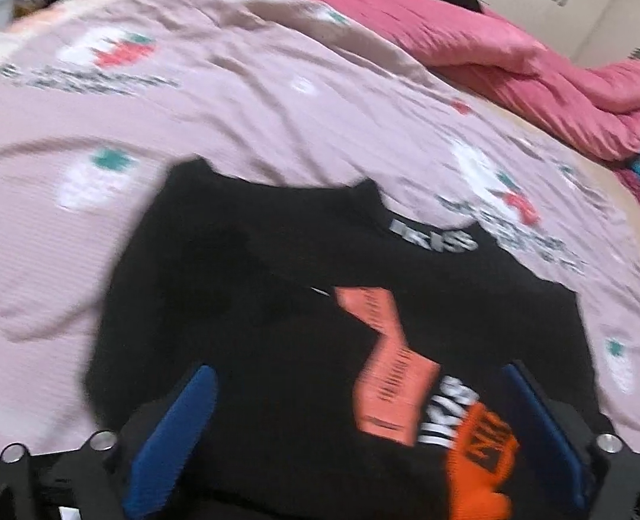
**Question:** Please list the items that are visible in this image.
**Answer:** The image shows a black garment with orange and white graphics, a pale pink printed bedspread, a brighter pink quilted cover, and two gripper fingers with blue pads.

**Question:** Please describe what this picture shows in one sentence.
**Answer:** A gripper with blue-padded fingers is positioned over a black garment with orange and white graphics, which lies on a bed covered with a pale pink printed sheet.

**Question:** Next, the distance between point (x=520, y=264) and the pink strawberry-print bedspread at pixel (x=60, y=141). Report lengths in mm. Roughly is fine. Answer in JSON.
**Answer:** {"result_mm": 471}

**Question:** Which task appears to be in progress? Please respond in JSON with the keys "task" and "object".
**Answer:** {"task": "handling or folding clothing", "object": "black garment"}

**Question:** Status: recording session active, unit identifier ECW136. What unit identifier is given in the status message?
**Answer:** The unit identifier is ECW136.

